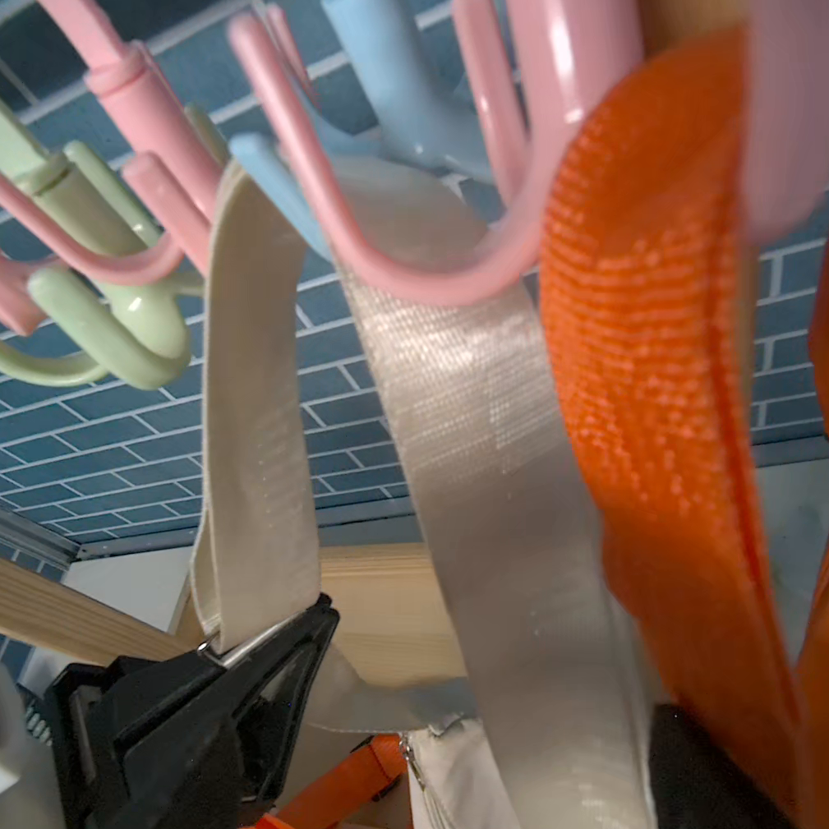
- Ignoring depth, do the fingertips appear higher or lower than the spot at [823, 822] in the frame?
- Higher
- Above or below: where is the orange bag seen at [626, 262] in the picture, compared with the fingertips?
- Above
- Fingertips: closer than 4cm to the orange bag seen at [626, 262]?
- No
